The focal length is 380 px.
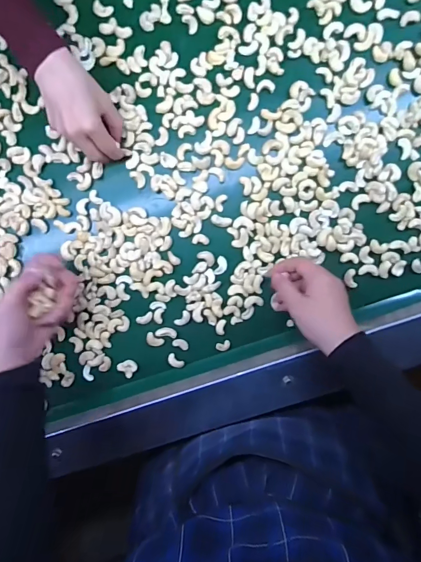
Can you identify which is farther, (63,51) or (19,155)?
(19,155)

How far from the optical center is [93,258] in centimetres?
50.4

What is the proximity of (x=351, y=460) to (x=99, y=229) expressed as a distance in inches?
16.19

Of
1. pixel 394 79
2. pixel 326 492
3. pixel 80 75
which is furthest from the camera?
pixel 394 79

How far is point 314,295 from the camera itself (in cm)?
42.4

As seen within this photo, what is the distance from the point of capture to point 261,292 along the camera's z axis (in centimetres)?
50.5

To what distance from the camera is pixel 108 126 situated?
46.4 centimetres

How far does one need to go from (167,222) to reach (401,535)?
1.375 feet

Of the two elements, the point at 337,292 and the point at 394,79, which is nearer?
the point at 337,292

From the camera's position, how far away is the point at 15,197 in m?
0.498

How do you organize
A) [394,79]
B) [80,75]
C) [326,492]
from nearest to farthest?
[326,492] < [80,75] < [394,79]

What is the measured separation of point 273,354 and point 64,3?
1.705ft

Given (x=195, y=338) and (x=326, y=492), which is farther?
(x=195, y=338)

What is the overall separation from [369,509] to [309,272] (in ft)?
0.814

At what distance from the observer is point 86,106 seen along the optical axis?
415 mm

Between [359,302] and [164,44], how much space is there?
0.410m

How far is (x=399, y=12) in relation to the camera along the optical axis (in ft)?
1.511

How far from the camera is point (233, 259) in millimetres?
503

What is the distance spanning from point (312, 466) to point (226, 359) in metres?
0.173

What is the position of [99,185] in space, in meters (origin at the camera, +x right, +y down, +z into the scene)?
(-0.145, -0.125, 0.500)

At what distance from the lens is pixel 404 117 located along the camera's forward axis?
471 millimetres

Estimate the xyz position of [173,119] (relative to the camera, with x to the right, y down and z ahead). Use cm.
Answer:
(-4.7, -20.5, 48.6)

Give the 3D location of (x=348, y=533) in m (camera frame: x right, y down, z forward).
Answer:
(0.089, 0.162, 0.244)
